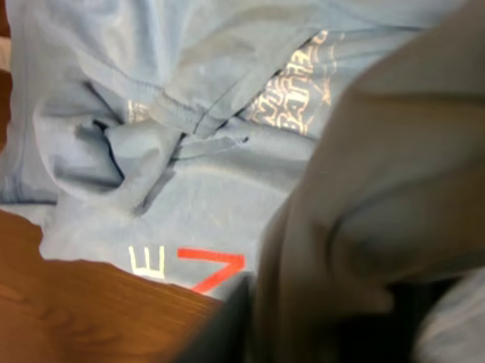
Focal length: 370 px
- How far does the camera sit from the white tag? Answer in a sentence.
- The distance between the camera and the white tag comes out to 29.8 cm.
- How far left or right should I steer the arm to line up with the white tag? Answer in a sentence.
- The sideways correction needed to align the end effector with the white tag is 23.7 cm to the left.
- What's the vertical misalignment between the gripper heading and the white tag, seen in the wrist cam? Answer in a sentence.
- In the end effector frame, the vertical misalignment between the approach axis and the white tag is 3.2 cm up.
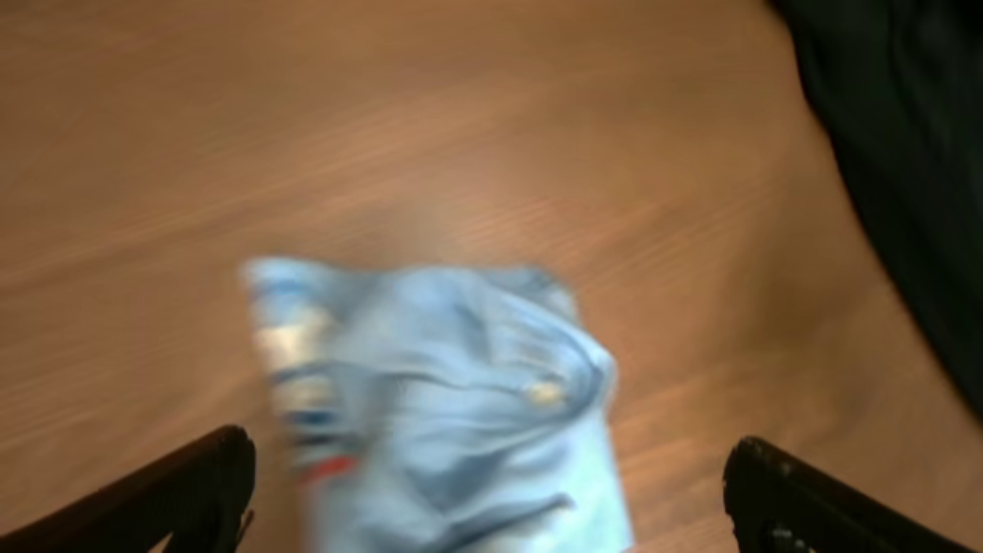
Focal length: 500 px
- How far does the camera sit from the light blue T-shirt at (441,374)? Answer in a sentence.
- The distance between the camera and the light blue T-shirt comes out to 26.7 cm.
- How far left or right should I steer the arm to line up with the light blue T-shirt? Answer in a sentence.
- The sideways correction needed to align the end effector with the light blue T-shirt is 2.7 cm to the left.
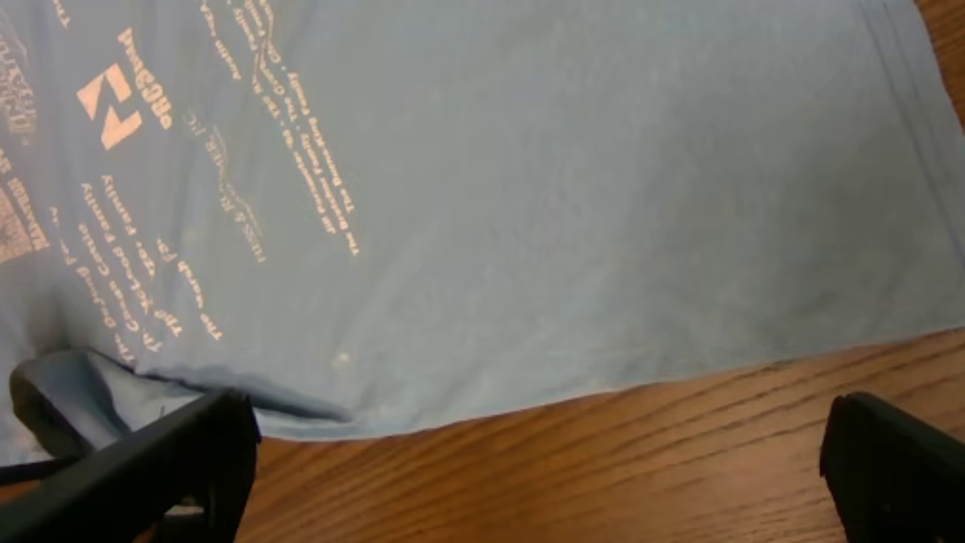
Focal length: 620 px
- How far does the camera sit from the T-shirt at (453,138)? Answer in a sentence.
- The distance between the camera and the T-shirt at (453,138) comes out to 27.8 cm.
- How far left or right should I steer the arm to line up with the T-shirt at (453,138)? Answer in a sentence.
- The sideways correction needed to align the end effector with the T-shirt at (453,138) is 3.9 cm to the left.
